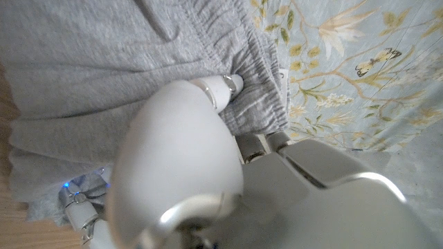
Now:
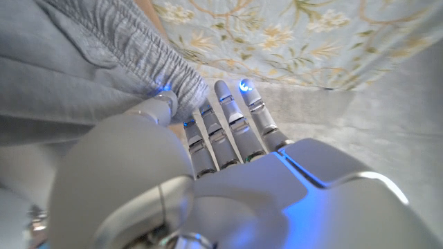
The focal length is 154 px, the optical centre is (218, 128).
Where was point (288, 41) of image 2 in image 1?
[303, 113]
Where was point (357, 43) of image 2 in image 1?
[369, 114]
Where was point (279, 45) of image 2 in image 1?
[295, 116]
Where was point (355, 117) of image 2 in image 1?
[396, 181]
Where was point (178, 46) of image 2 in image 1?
hidden
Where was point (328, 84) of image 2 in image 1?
[354, 145]
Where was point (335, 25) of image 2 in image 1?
[341, 103]
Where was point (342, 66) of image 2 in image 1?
[362, 130]
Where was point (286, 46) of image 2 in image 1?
[302, 117]
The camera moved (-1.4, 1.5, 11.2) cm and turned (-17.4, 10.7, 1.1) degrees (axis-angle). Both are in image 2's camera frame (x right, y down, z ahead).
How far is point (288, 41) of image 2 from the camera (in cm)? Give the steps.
Same point in image 1: (303, 113)
Lens distortion: small, but non-square pixels can throw off triangulation
Depth by eye ≈ 50.9 cm
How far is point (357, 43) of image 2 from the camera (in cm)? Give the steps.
Same point in image 1: (369, 114)
Lens distortion: small, but non-square pixels can throw off triangulation
Depth by eye ≈ 48.6 cm
